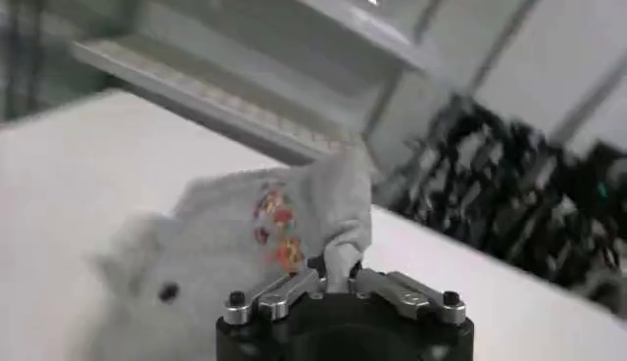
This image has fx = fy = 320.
- Distance of the surface at x=8, y=232 relative to the surface at x=507, y=143, in inches?
- 55.4 inches
- how far between the surface at x=602, y=302 and the surface at x=122, y=173
(Unit: inches)
- 73.7 inches
- Estimate depth: the surface at x=8, y=232. (Unit: inches)
- 9.7 inches
